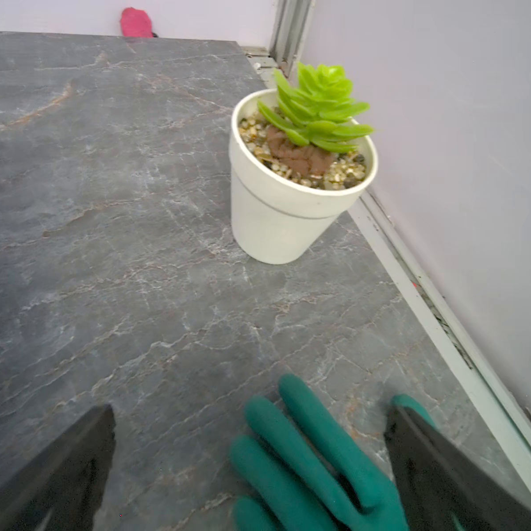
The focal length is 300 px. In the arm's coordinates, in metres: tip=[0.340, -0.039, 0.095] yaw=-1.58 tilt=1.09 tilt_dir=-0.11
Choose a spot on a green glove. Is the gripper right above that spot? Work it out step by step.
Green glove: pixel (317, 469)
Spot straight below the gripper: (219, 452)
Offset right in the picture: about 0.047 m
Offset up in the picture: about -0.007 m
Picture right, in the arm's axes = (cos(yaw), sin(yaw)) = (cos(-1.58), sin(-1.58)) = (-0.009, -1.000)
Picture up, in the arm's axes = (-sin(yaw), cos(yaw)) = (1.000, -0.009)
Move = offset right * picture right + offset up * picture up = 0.047 * (-0.009, -1.000) + (-0.007) * (1.000, -0.009) = (-0.007, -0.047) m
Target = tip + move = (0.340, -0.039) + (-0.007, -0.047) = (0.333, -0.086) m
Distance to move = sqrt((-0.007)^2 + (-0.047)^2) = 0.048 m
Lined up (within 0.02 m)? 0.048 >= 0.02, so no
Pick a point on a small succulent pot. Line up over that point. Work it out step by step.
Small succulent pot: pixel (280, 216)
Spot straight below the gripper: (219, 452)
Offset right in the picture: about 0.024 m
Offset up in the picture: about 0.110 m
Picture right, in the arm's axes = (cos(yaw), sin(yaw)) = (cos(-1.58), sin(-1.58)) = (-0.009, -1.000)
Picture up, in the arm's axes = (-sin(yaw), cos(yaw)) = (1.000, -0.009)
Move = offset right * picture right + offset up * picture up = 0.024 * (-0.009, -1.000) + 0.110 * (1.000, -0.009) = (0.110, -0.025) m
Target = tip + move = (0.340, -0.039) + (0.110, -0.025) = (0.450, -0.064) m
Distance to move = sqrt(0.110^2 + (-0.025)^2) = 0.113 m
Lined up before moving (within 0.02 m)? 0.113 >= 0.02, so no
